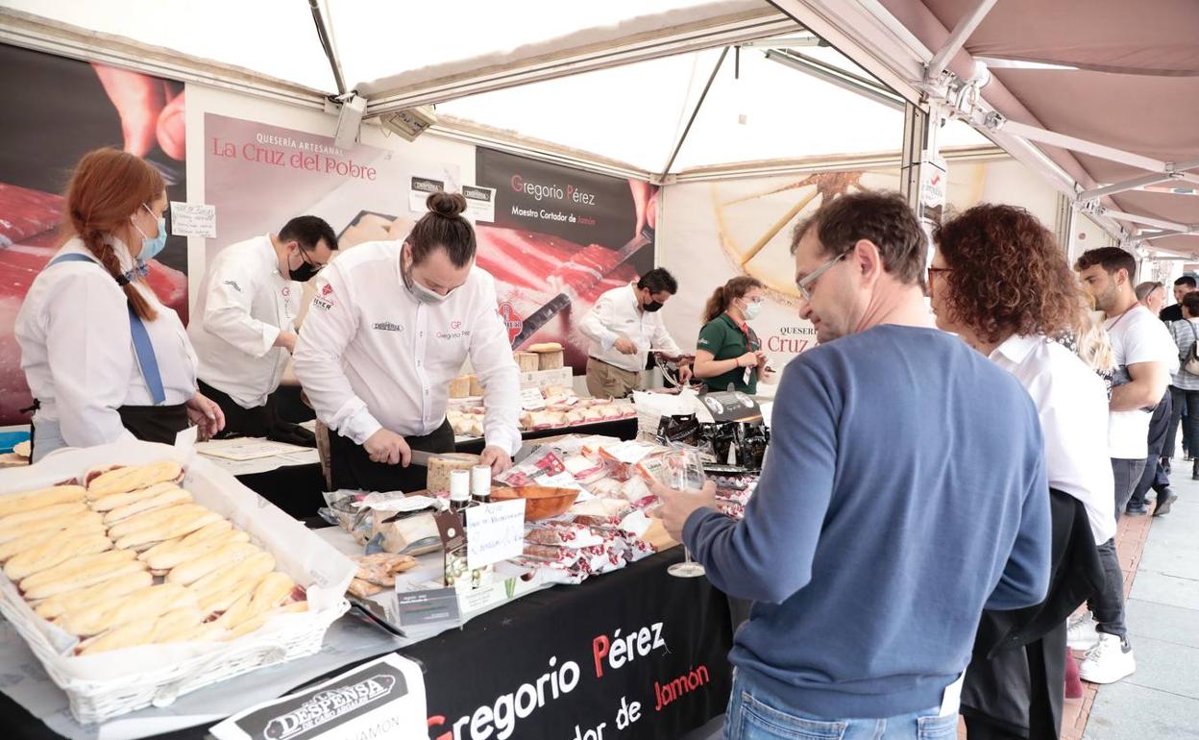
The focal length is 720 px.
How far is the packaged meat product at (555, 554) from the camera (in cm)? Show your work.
Edges: (523, 551), (580, 556)
Physical size ≈ 13.2 cm
Size in the image = √((580 − 523)² + (556 − 551)²) = 57 px
Depth = focal length × physical size ÷ size in the image = 720 × 13.2 ÷ 57 = 166.7 cm
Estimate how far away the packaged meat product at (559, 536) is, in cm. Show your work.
Edges: (527, 530), (603, 539)
Physical size ≈ 18.6 cm
Size in the image = √((603 − 527)² + (539 − 530)²) = 77 px
Depth = focal length × physical size ÷ size in the image = 720 × 18.6 ÷ 77 = 173.9 cm
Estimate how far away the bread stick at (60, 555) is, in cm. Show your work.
Edges: (3, 570), (105, 536)
Physical size ≈ 18.7 cm
Size in the image = √((105 − 3)² + (570 − 536)²) = 108 px
Depth = focal length × physical size ÷ size in the image = 720 × 18.7 ÷ 108 = 124.7 cm
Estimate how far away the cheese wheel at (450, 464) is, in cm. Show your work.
Edges: (426, 463), (479, 463)
Physical size ≈ 14.9 cm
Size in the image = 479 − 426 = 53 px
Depth = focal length × physical size ÷ size in the image = 720 × 14.9 ÷ 53 = 202.4 cm
